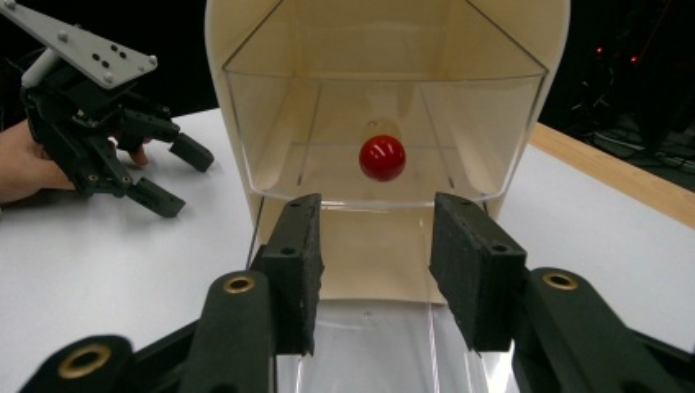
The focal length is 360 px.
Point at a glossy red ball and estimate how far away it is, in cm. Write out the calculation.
Pixel: (382, 153)
Endpoints: (359, 158), (405, 158)
Apparent size = 405 − 359 = 46 px
True size ≈ 1.7 cm
Depth = focal length × true size ÷ apparent size = 360 × 1.7 ÷ 46 = 13.3 cm
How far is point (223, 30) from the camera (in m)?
0.132
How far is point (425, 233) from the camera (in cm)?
27.0
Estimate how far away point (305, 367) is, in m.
0.211
